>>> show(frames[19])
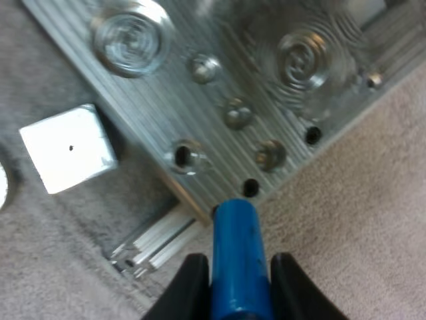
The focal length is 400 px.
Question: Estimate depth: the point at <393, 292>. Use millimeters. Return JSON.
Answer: {"value_mm": 319}

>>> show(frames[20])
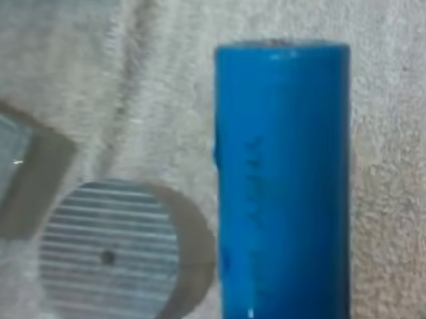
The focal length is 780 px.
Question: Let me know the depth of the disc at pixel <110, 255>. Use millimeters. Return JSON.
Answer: {"value_mm": 243}

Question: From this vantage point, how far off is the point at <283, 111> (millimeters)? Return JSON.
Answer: {"value_mm": 85}

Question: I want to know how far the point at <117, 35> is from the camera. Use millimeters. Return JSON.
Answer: {"value_mm": 280}

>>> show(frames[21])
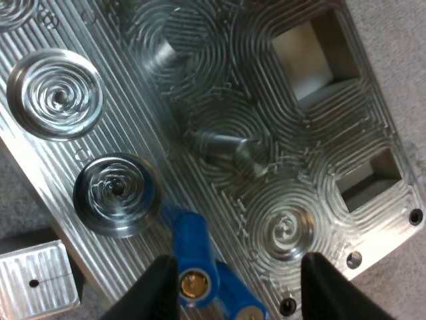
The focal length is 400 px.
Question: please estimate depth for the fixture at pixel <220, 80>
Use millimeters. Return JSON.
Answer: {"value_mm": 201}

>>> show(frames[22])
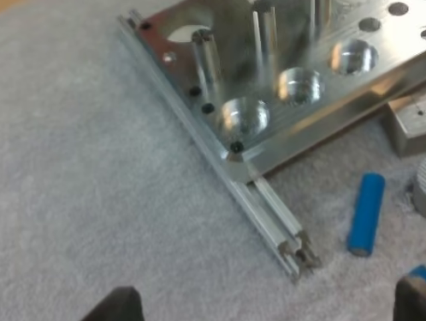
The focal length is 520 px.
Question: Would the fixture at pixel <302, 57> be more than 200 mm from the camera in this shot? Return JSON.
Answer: {"value": true}

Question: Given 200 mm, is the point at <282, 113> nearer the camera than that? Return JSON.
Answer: {"value": false}

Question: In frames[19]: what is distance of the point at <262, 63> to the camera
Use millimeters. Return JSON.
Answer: {"value_mm": 219}

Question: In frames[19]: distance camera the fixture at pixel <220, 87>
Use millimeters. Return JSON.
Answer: {"value_mm": 215}

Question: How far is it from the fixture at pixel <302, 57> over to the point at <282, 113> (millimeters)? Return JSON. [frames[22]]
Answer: {"value_mm": 60}

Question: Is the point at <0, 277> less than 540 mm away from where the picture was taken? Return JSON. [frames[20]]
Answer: {"value": true}

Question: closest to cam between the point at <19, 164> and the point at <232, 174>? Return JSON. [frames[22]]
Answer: {"value": "point at <232, 174>"}

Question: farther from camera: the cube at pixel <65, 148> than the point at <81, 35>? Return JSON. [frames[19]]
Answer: {"value": true}

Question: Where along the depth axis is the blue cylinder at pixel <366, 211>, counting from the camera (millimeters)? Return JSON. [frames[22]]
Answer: {"value_mm": 386}

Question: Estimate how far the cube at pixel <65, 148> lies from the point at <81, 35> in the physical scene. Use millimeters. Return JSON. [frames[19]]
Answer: {"value_mm": 65}

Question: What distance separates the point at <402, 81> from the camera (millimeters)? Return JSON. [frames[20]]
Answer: {"value_mm": 242}

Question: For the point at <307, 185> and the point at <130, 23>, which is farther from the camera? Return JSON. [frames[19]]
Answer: {"value": "point at <307, 185>"}

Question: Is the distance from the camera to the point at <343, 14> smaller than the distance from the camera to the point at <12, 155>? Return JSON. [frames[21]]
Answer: {"value": false}

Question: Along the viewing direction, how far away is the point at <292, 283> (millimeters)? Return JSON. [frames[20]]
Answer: {"value_mm": 88}

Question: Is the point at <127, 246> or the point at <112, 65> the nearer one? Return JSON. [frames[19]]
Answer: {"value": "point at <112, 65>"}

